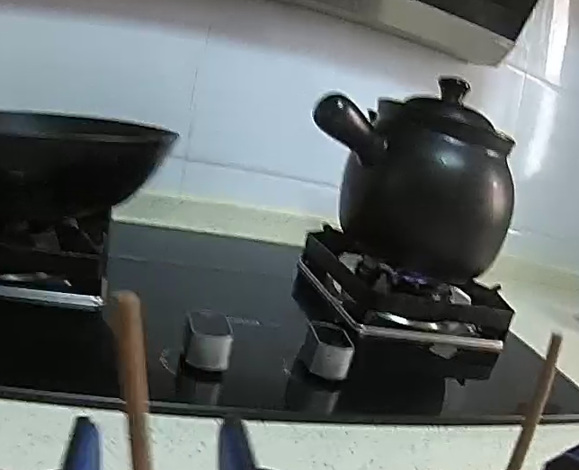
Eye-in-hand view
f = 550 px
The range from the camera to pixel <295, 342> is 50.1 cm.
A string stretched from pixel <8, 97> to pixel <469, 230> would measure 64.5 cm.
The camera sees pixel <241, 396> at a depth of 38.8 cm.
Pixel <469, 230> sits 57.9 cm from the camera.
Pixel <8, 97> appears at a camera distance of 72.2 cm.
From the viewpoint of this photo, pixel <468, 266> is 60.4 cm away.
Along the optical axis, pixel <530, 200> is offset behind pixel <160, 181> by 23.8 cm.
